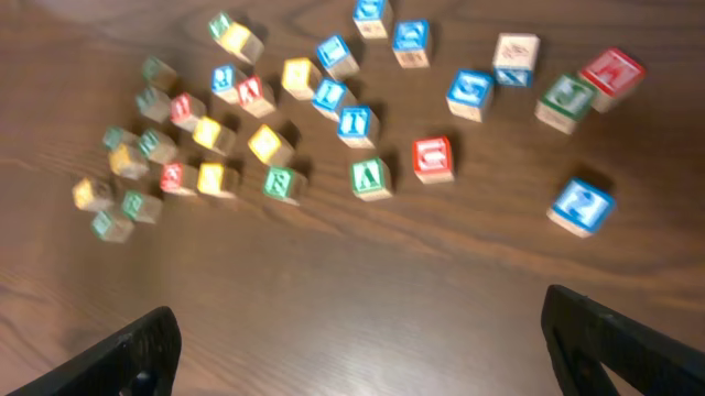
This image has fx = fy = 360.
### Suppose something hits the red-faced block at x=432, y=149 on the side next to the green block at x=568, y=97. Does the red-faced block at x=432, y=149 move right or left in the image?
left

### If the left side of the image is trimmed away right up to the gripper, is the green block at x=568, y=97 removed?
no

